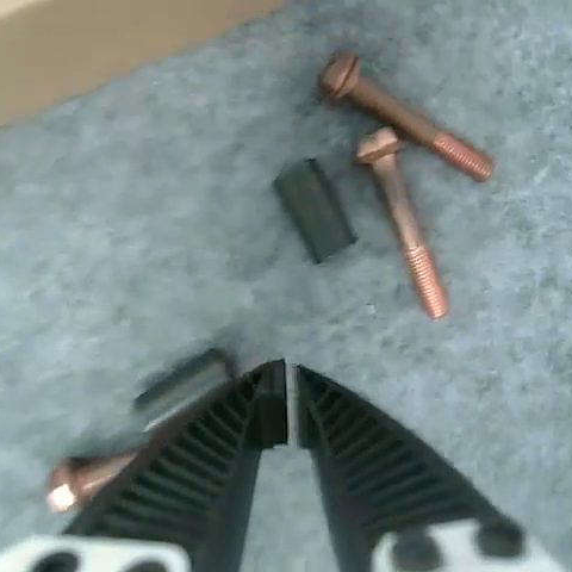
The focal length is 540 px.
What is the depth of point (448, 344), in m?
0.22
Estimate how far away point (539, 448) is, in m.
0.23
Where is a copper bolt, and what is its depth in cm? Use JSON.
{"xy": [342, 82], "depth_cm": 18.9}
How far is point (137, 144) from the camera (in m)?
0.20
